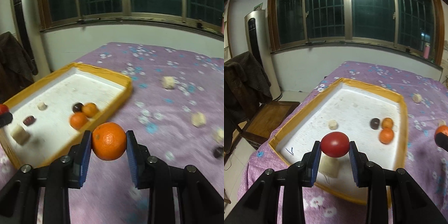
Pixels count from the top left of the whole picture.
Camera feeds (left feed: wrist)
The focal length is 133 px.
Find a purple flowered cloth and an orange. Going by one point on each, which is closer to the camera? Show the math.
Purple flowered cloth: at (174, 110), depth: about 26.8 cm
Orange: at (108, 141), depth: about 9.9 cm
Depths: 9.9 < 26.8
Closer to the camera: orange
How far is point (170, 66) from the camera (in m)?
0.446
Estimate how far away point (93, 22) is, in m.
1.292
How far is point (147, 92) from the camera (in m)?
0.330
